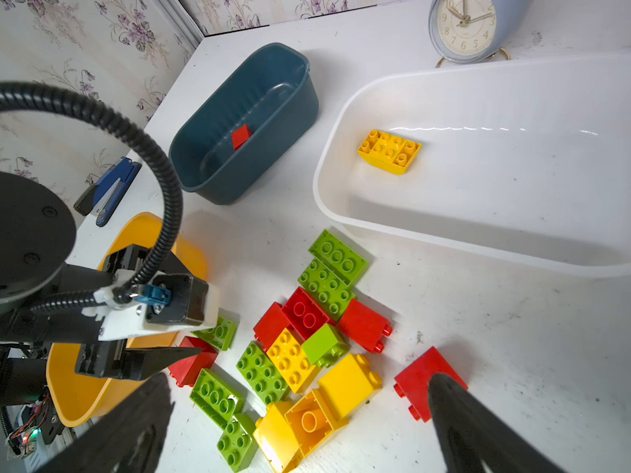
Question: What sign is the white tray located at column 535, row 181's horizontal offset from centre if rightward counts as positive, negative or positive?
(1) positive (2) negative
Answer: 1

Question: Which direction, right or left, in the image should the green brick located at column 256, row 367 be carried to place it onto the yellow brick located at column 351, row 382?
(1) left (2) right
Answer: 2

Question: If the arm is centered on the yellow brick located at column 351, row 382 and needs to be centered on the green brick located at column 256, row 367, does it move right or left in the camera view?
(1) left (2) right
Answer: 1

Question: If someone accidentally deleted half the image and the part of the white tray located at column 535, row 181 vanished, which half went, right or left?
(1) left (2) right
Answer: 2

